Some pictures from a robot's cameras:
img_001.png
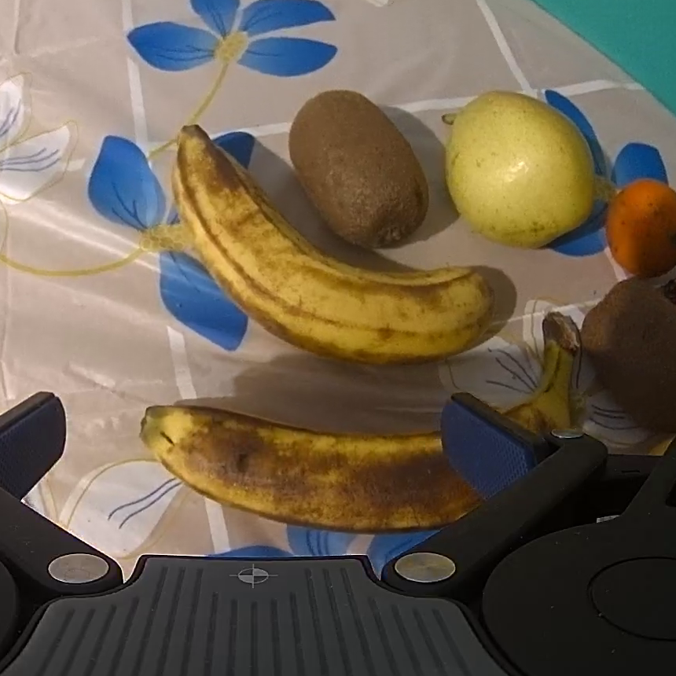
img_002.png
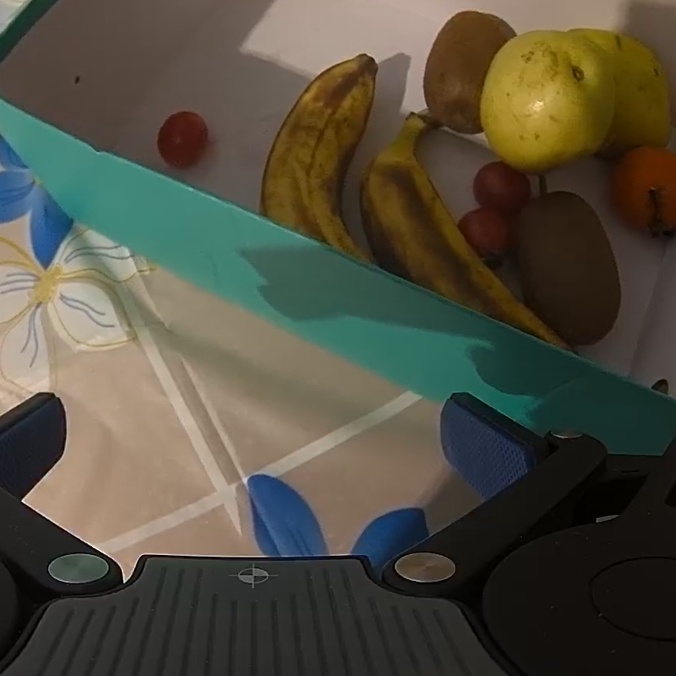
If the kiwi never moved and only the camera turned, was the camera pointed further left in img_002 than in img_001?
yes

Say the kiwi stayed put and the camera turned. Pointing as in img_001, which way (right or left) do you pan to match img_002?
left

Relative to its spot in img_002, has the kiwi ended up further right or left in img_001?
left

